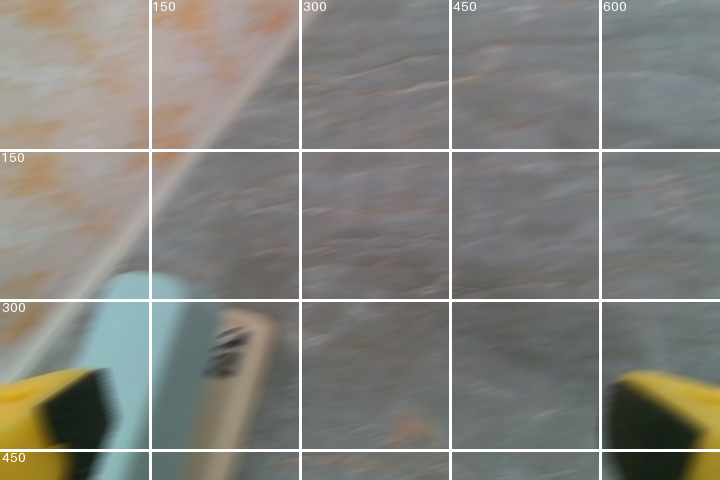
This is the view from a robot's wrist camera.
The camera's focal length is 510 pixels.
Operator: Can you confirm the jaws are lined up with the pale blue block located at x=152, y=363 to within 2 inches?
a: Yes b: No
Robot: b
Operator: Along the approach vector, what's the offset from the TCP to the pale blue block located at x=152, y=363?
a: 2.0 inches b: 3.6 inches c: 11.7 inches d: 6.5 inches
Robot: a
